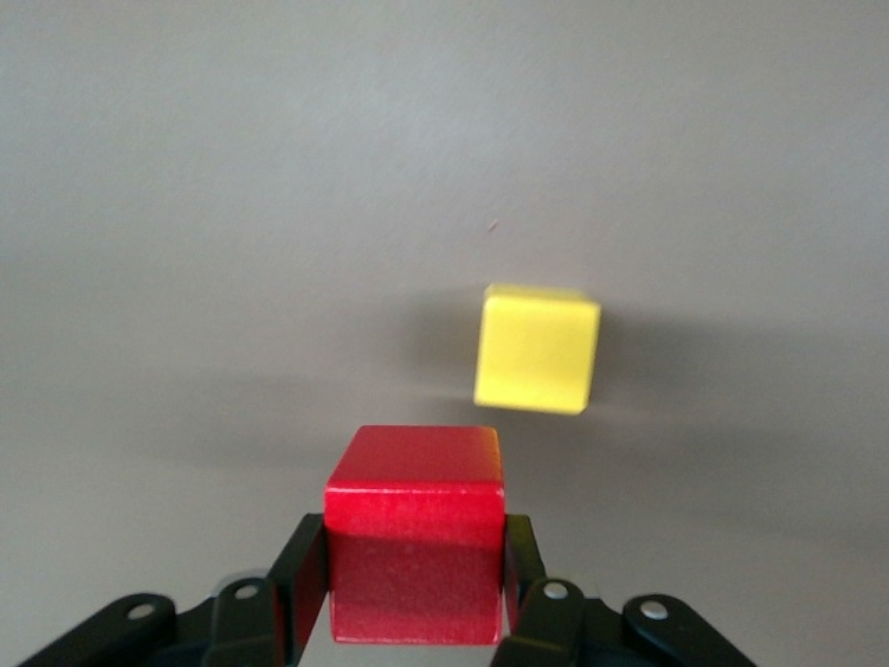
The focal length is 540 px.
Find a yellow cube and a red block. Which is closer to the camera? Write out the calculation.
Yellow cube: at (538, 332), depth ≈ 23.8 cm
Red block: at (414, 510), depth ≈ 14.4 cm
Depths: 14.4 < 23.8
Answer: red block
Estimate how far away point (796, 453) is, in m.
0.29
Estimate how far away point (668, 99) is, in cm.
25.5
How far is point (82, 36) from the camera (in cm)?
26.7
